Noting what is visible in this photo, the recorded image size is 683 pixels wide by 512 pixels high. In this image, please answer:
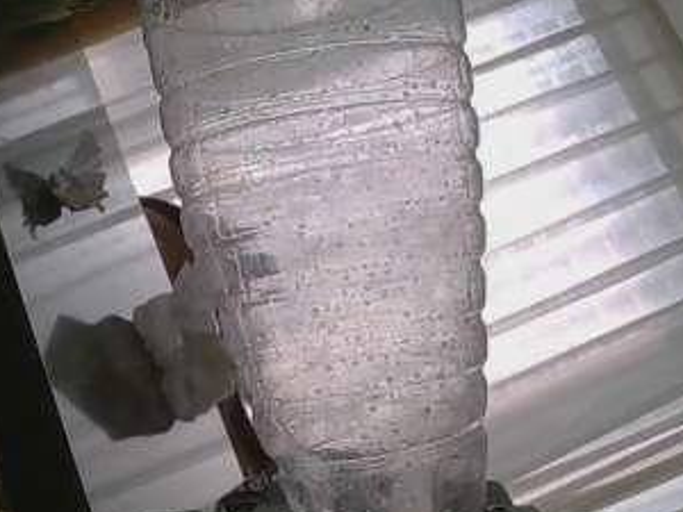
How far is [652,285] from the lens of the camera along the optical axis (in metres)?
2.65

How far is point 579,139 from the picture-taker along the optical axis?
279.3 centimetres

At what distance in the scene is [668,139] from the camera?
277.8 centimetres

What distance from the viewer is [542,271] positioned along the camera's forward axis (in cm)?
267.7

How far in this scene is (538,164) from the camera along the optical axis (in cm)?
277.5

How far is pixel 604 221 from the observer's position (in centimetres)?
271.4

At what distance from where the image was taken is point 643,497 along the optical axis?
248.4 centimetres

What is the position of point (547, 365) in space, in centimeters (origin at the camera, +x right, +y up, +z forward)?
(60.3, -32.2, 259.6)

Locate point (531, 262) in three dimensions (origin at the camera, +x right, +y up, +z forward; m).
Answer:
(0.572, -0.023, 2.687)

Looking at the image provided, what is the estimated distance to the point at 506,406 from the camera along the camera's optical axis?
2.53 m

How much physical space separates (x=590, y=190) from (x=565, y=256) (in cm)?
22.9

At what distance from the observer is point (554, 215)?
272.8 centimetres

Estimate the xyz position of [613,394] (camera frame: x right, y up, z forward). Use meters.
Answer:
(0.789, -0.405, 2.566)
